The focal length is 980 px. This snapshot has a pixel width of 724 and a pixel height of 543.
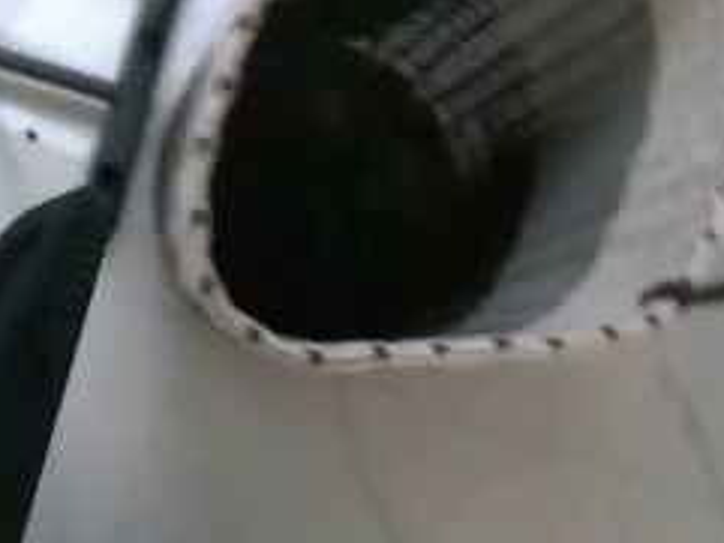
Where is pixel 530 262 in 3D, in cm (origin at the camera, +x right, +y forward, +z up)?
(14.1, 81.2, 0.9)

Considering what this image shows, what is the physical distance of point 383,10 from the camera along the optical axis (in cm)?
88.6

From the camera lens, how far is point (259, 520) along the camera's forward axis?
89.4 centimetres

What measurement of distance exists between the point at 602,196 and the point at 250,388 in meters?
0.368

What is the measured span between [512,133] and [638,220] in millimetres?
260

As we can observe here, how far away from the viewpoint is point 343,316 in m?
0.911

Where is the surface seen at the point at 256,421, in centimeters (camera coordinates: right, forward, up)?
(-9.5, 90.8, -13.7)

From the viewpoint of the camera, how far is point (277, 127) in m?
0.924

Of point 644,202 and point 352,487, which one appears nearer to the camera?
point 644,202

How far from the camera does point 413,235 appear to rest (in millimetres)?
952

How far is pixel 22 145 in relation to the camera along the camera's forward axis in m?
0.874

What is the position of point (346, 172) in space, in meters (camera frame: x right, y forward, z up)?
(-0.013, 0.945, 0.097)

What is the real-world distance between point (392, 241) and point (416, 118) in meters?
0.131

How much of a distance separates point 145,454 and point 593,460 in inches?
18.13

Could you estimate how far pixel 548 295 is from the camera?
73.0cm

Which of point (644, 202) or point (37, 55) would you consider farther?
point (37, 55)

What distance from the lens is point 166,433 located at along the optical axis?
87.9 centimetres

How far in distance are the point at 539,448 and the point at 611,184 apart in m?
0.359

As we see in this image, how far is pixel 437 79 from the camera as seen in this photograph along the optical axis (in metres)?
0.959

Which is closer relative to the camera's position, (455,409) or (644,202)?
(644,202)

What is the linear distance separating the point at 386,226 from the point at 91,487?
35.6cm
